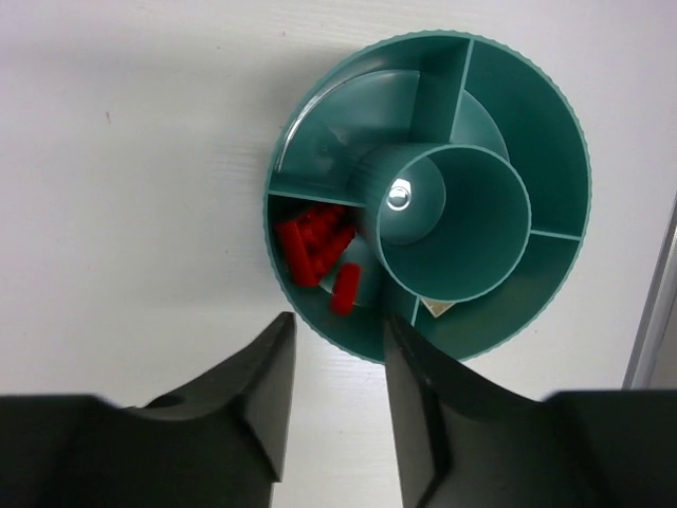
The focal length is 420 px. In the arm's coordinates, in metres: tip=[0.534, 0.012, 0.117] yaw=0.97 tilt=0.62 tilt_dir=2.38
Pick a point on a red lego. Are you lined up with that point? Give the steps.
Red lego: at (313, 238)
Where the gripper would land, going straight down: (327, 280)
Gap right in the picture ≈ -0.006 m
Gap up in the picture ≈ 0.020 m
Picture right, in the arm's axes = (cos(yaw), sin(yaw)) = (cos(0.97), sin(0.97)) = (0.565, 0.825)
Picture up, in the arm's axes = (-sin(yaw), cos(yaw)) = (-0.825, 0.565)
Move = gap right × picture right + gap up × picture up = -0.006 × (0.565, 0.825) + 0.020 × (-0.825, 0.565) = (-0.020, 0.006) m
Goal = tip + move = (0.534, 0.012) + (-0.020, 0.006) = (0.514, 0.018) m
Distance to move = √((-0.020)² + 0.006²) = 0.021 m
Lined up (within 0.02 m)? 0.021 ≥ 0.02, so no
